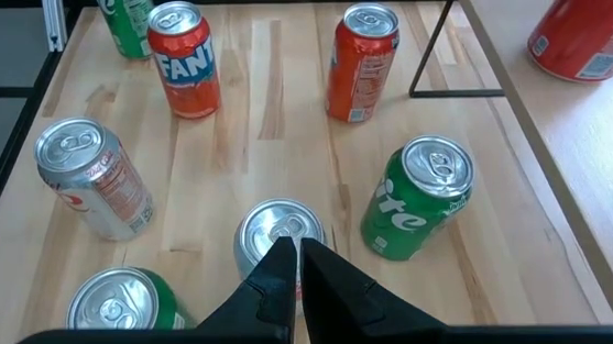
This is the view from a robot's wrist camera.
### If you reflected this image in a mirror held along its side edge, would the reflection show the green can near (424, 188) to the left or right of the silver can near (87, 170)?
Left

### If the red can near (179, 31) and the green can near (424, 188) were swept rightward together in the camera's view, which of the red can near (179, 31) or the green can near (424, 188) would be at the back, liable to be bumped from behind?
The red can

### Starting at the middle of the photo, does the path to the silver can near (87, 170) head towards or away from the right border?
Away from

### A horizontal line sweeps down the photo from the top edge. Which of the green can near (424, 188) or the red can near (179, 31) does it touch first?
The red can

